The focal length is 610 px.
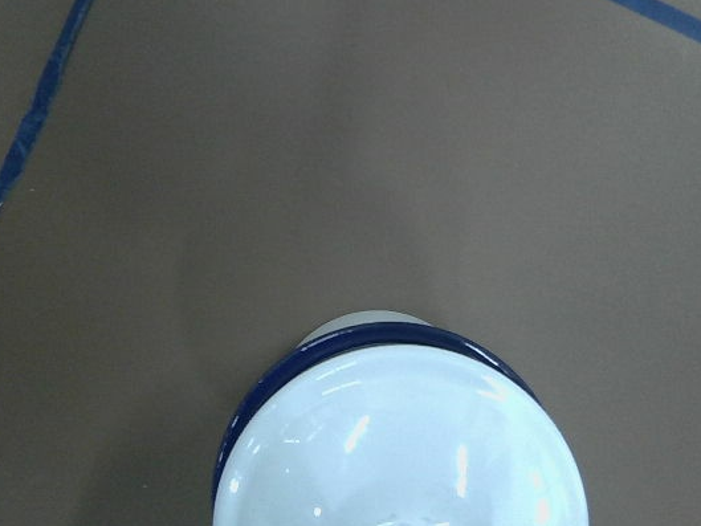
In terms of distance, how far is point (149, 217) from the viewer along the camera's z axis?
0.29 m

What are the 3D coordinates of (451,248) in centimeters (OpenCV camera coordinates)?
(4.8, -0.7, 29.0)

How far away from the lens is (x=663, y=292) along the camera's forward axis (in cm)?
29.1

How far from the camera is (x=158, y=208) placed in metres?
0.29

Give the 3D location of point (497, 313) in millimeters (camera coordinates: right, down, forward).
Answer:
(70, 24, 291)

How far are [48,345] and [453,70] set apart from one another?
0.23 metres

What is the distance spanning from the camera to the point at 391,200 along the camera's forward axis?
0.29 meters

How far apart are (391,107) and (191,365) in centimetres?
15.3

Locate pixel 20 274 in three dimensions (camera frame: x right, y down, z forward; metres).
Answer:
(-0.154, 0.005, 0.290)

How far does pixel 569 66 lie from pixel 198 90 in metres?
0.17

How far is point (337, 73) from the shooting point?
28.7cm

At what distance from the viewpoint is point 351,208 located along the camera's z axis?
290 mm

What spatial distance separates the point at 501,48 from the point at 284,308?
160 millimetres

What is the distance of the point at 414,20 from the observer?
0.29m

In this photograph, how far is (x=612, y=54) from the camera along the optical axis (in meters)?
0.29

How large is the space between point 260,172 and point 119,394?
0.12m

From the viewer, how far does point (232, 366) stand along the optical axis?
0.29 metres

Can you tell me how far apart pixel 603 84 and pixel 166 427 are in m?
0.26
